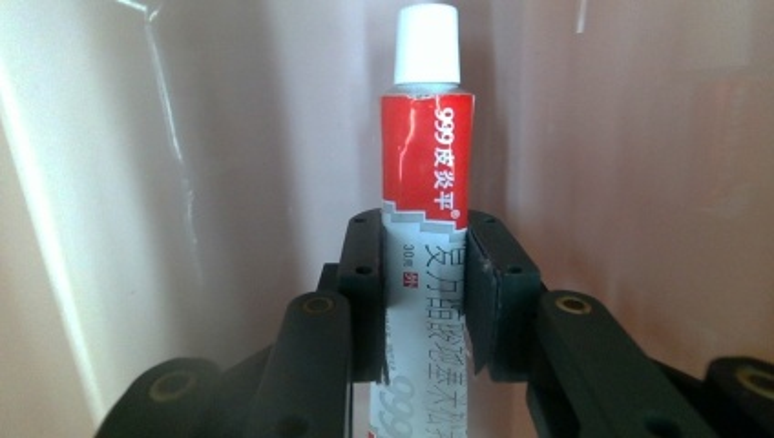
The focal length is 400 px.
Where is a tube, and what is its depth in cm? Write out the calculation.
Pixel: (420, 396)
Edge pixels: (383, 220), (467, 222)
Size in pixels = √((467 - 383)² + (222 - 220)²) = 84 px
True size ≈ 1.9 cm
Depth = focal length × true size / size in pixels = 400 × 1.9 / 84 = 9.0 cm
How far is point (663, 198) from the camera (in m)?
0.123
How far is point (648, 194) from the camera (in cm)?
12.2
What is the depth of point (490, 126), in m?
0.115
